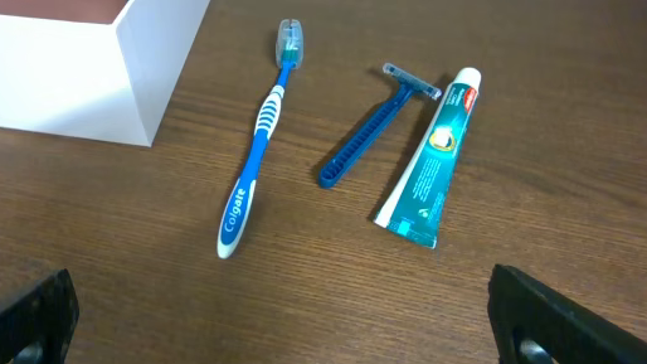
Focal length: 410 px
Question: does the toothpaste tube at (433, 163) fall within 400 mm of gripper tips
Options: No | Yes
Answer: Yes

Question: Lateral shift needed to align the end effector with the toothbrush at (263, 144) (mm)?
Answer: 6 mm to the left

Question: How far ahead of the fingertips, along the approach axis, is the razor at (369, 131)?
Options: 394 mm | 179 mm | 82 mm
Answer: 179 mm

Question: The toothbrush at (263, 144) — depth?
Options: 258 mm | 425 mm
Answer: 258 mm

Question: Would you say the razor at (369, 131) is left or right of the gripper?
Options: right | left
Answer: right

